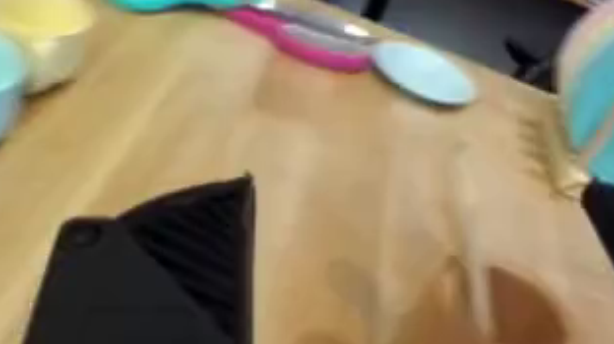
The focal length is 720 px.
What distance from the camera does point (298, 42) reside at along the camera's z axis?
0.496m

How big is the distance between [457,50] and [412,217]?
6.364ft

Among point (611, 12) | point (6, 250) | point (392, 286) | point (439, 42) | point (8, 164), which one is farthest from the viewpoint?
point (439, 42)

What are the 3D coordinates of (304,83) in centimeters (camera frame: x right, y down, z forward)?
(-0.2, -5.9, 47.6)

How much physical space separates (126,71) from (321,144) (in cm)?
12.2

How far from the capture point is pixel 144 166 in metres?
0.349

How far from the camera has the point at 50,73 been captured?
34.7 cm

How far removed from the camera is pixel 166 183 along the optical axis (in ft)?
1.127

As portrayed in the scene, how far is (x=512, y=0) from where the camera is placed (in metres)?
2.135

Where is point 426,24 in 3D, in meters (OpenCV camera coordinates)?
(0.368, -0.459, 2.239)

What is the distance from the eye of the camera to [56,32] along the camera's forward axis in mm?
366

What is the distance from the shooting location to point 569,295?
0.394 metres

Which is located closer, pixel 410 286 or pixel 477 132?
pixel 410 286

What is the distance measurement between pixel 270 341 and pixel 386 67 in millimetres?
274

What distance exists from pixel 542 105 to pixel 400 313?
1.041 ft

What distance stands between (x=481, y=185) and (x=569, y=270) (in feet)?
0.235

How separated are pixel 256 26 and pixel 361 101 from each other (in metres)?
0.094

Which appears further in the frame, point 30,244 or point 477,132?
point 477,132

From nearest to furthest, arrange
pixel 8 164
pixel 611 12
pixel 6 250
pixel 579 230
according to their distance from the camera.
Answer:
pixel 6 250, pixel 8 164, pixel 579 230, pixel 611 12

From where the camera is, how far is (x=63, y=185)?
1.039ft

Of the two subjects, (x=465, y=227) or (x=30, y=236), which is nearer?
(x=30, y=236)

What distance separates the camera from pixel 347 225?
37.1 cm

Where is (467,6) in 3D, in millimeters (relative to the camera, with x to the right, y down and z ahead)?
(482, -500, 2183)
